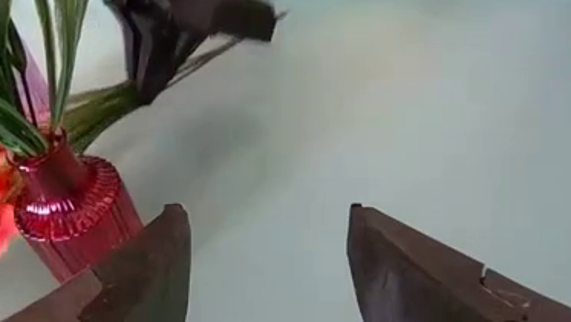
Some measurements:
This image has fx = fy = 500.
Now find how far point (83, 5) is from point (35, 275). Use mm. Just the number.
206

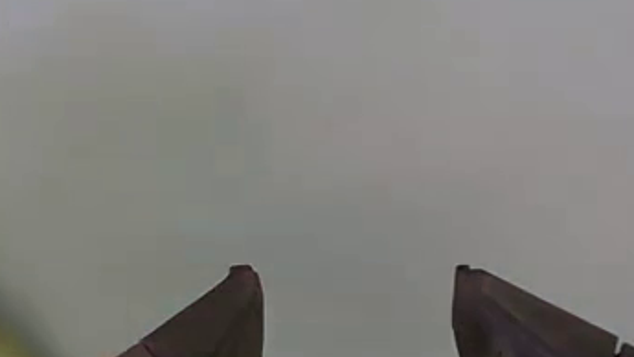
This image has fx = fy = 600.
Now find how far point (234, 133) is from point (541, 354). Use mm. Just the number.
128

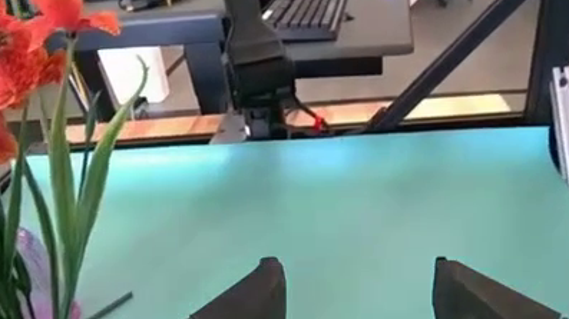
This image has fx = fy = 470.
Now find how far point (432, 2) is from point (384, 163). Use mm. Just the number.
3844

